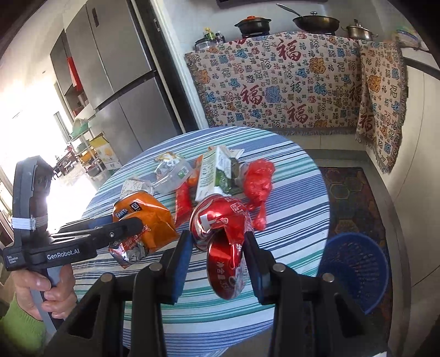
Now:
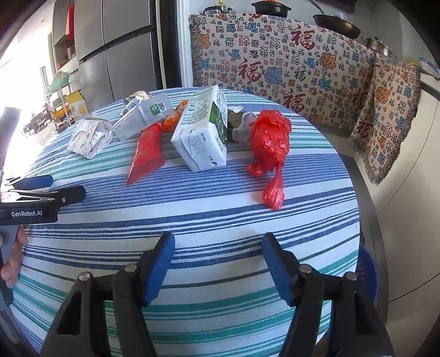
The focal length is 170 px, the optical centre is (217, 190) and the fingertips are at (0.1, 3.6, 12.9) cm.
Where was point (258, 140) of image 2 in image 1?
[248, 188]
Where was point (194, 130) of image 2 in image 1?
[207, 193]
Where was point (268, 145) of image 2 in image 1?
[254, 191]
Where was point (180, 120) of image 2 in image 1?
[198, 182]
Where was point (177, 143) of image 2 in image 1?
[198, 201]
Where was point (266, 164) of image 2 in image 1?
[254, 202]
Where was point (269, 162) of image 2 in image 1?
[256, 201]
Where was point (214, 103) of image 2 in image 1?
[217, 168]
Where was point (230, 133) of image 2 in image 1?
[233, 182]
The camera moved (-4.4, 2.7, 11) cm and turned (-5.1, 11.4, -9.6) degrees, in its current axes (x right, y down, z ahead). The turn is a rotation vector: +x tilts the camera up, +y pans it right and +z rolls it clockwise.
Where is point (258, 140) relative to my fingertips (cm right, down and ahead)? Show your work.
Match in image 1: (248, 188)
Lens distortion: small
Corrected for the turn = (248, 188) rotated by (5.1, -11.4, 9.6) degrees = (215, 175)
Disparity in x = 215 - 258 = -43 px
Pixels from centre = 215 - 217 = -2 px
Depth = (focal length × move right - pixels from centre × move ahead) / disparity = (170 × (-4.4) - (-2) × 11) / (-43) = (-748 - (-22)) / (-43) = -726 / (-43) = 16.9 cm
Right of the camera ≈ 4.4 cm
Down from the camera ≈ -5.2 cm
From the fingertips = (right, down, depth) - fingertips = (4.4, -5.2, 16.9) - (0.1, 3.6, 12.9) = (4.3, -8.8, 4.0) cm
Between the fingers? no
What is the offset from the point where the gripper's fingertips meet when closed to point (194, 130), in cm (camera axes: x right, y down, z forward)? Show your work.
Match in image 1: (207, 193)
Lens distortion: small
Corrected for the turn = (207, 193) rotated by (5.1, -11.4, 9.6) degrees = (173, 173)
Disparity in y = 173 - 130 = 43 px
Pixels from centre = 173 - 190 = -17 px
Depth = (focal length × move down - pixels from centre × move ahead) / disparity = (170 × 2.7 - (-17) × 11) / 43 = (459 - (-187)) / 43 = 646 / 43 = 15.0 cm
Right of the camera ≈ -2.1 cm
Down from the camera ≈ -5.5 cm
From the fingertips = (right, down, depth) - fingertips = (-2.1, -5.5, 15.0) - (0.1, 3.6, 12.9) = (-2.2, -9.1, 2.1) cm
Between the fingers? no
